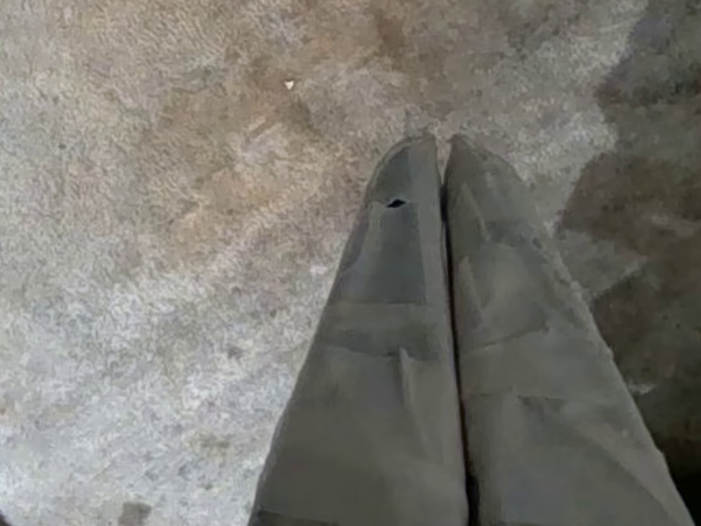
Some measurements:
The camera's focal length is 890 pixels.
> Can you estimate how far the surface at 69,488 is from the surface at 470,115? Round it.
13 in
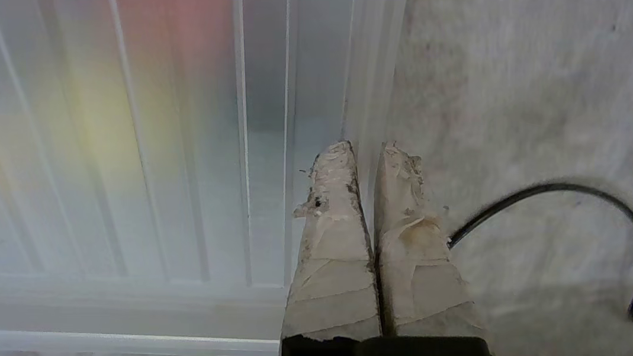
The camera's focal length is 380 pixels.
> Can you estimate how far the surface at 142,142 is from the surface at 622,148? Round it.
14 in
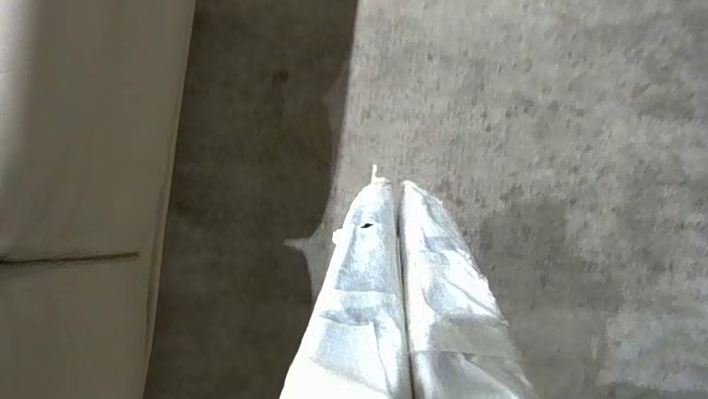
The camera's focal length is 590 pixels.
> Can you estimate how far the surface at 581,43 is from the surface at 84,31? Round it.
21 in
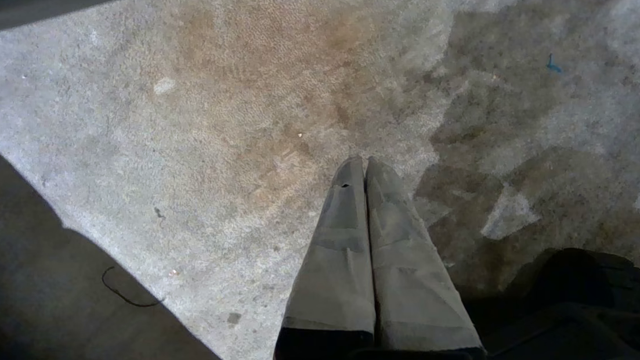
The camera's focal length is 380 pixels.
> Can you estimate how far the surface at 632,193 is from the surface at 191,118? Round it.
23 in
